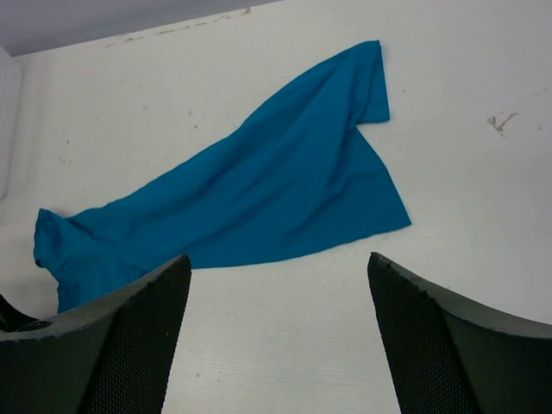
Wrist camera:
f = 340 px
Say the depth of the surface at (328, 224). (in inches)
Depth: 18.2 inches.
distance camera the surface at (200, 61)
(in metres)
Looks like 0.572 metres.
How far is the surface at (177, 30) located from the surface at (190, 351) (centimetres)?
I'd say 53.7 centimetres.
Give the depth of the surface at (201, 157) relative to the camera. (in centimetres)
51.7 centimetres from the camera.
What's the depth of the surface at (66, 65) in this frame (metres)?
Its depth is about 0.647 metres.
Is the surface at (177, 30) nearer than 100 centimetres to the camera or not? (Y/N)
Y
